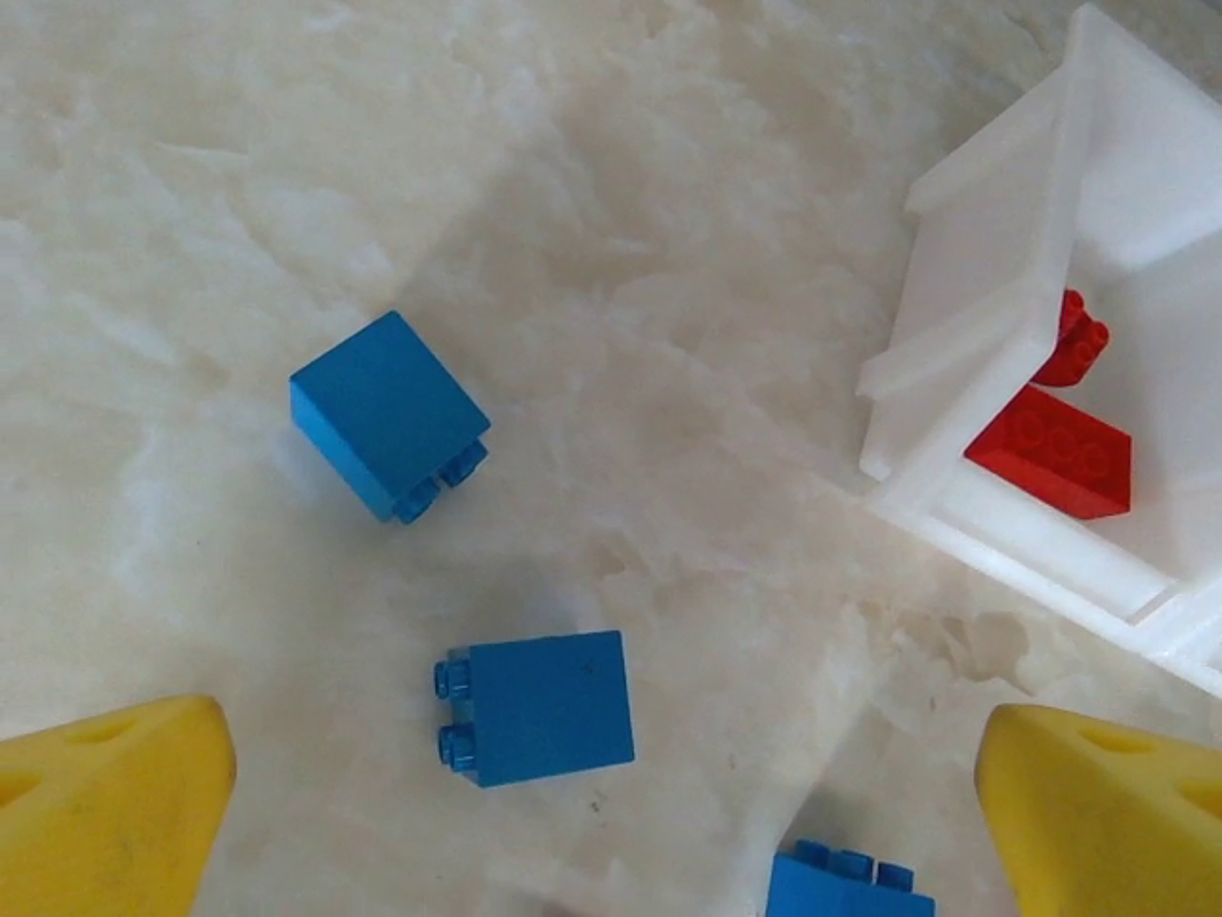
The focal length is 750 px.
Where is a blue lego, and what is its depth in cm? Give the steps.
Location: (379, 405)
Endpoints: (333, 465), (446, 370)
Span in the image = sqrt((446 - 333)^2 + (465 - 370)^2) = 148 px
Real span ≈ 3.8 cm
Distance = focal length * real span / span in the image = 750 * 3.8 / 148 = 19.3 cm
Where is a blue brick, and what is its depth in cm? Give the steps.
Location: (816, 879)
Endpoints: (772, 878), (911, 878)
Span in the image = 911 - 772 = 139 px
Real span ≈ 3.8 cm
Distance = focal length * real span / span in the image = 750 * 3.8 / 139 = 20.5 cm
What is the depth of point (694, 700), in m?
0.22
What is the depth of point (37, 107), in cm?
20.1
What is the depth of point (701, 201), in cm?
27.3
